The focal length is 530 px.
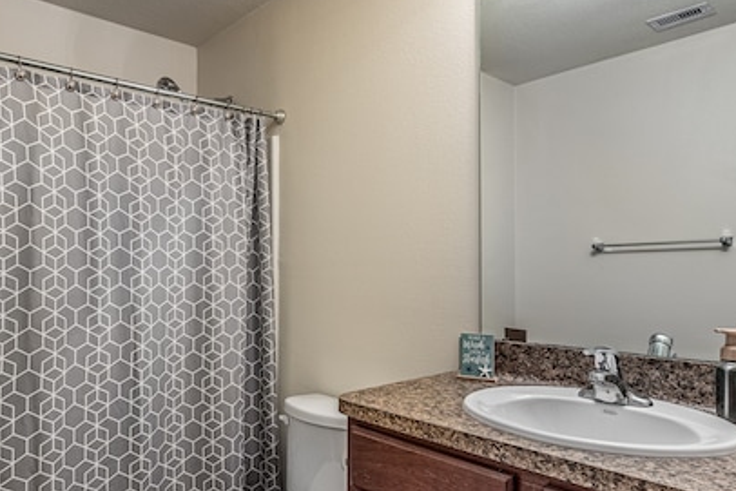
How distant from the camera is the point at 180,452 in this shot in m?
1.94

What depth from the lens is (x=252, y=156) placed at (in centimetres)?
223

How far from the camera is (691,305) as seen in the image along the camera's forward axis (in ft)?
4.26

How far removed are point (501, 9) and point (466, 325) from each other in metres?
0.92

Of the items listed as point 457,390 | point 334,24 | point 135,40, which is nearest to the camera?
point 457,390

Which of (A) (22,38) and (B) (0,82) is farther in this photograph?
(A) (22,38)

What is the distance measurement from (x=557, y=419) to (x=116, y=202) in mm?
1555

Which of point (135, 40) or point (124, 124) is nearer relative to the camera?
point (124, 124)

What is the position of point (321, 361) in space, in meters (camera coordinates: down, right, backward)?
(0.47, -0.19, -2.10)

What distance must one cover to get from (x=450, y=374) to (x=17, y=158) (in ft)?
5.00

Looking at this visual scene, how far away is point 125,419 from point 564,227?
158 centimetres

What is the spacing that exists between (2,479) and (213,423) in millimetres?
730

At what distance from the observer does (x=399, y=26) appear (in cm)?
188

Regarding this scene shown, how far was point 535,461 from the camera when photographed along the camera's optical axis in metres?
0.92

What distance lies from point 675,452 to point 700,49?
92 centimetres

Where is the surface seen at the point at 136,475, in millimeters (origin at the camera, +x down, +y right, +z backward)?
(840, -845, -1821)

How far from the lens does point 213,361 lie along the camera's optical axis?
2041mm

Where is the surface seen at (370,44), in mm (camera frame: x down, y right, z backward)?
(-717, -1, -1970)

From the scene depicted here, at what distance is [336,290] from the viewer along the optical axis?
206 cm

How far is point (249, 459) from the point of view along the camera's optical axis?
2.15m

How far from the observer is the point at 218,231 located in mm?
2088

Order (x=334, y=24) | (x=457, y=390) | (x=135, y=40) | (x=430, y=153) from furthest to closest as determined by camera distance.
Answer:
1. (x=135, y=40)
2. (x=334, y=24)
3. (x=430, y=153)
4. (x=457, y=390)

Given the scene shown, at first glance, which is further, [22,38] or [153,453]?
[22,38]
